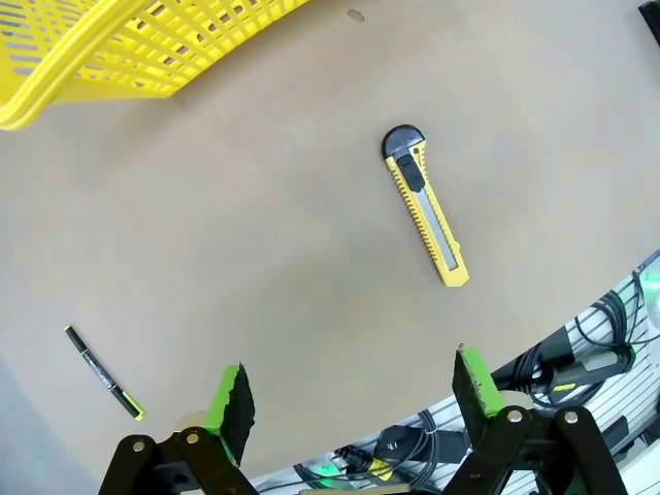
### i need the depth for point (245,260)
0.321 m

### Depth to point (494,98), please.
0.286 m

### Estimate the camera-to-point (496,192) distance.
0.303 m

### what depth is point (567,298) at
0.322 m

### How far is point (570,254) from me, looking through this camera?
0.313 m

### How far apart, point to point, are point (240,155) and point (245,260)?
0.091 m

